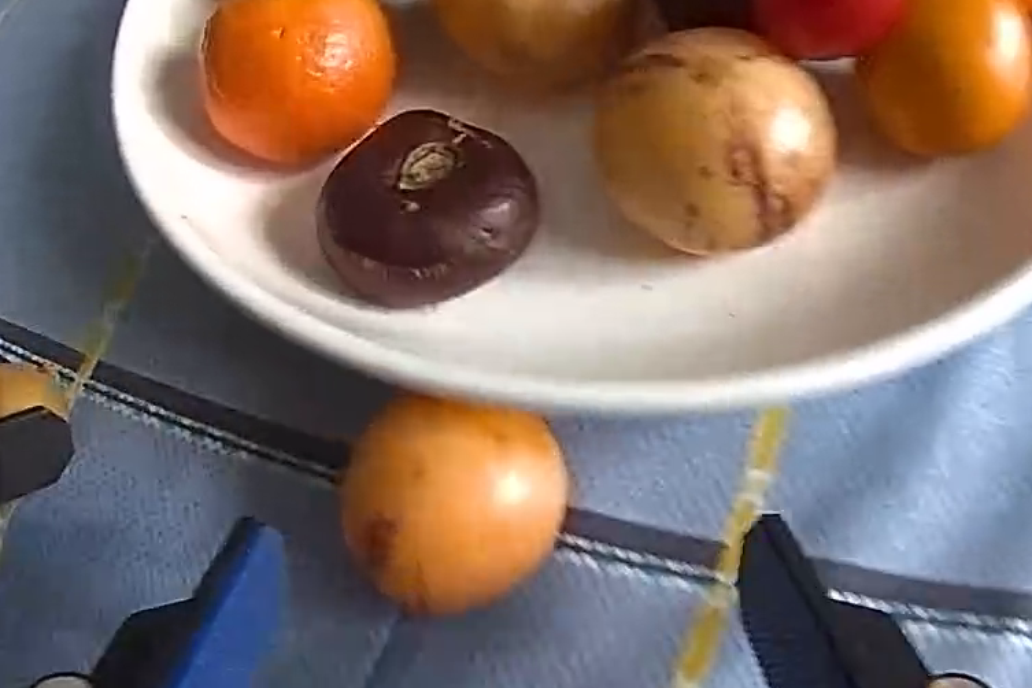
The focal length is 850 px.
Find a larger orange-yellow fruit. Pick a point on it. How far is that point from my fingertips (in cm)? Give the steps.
Where the fingertips would meet: pixel (523, 548), depth ≈ 12.9 cm
Larger orange-yellow fruit: pixel (452, 491), depth ≈ 13.4 cm
Ahead = object depth − fingertip depth = 13.4 − 12.9 = 0.5 cm
Right of the fingertips ≈ -1.1 cm
Down from the fingertips ≈ -0.8 cm
Straight-line distance = √(ahead² + right² + down²) = √(0.5² + (-1.1)² + (-0.8)²) = 1.4 cm
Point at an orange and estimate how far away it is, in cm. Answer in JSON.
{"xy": [300, 51], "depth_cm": 16.4}
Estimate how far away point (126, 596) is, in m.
0.16
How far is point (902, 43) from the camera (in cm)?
13.9
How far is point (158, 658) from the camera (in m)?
0.08
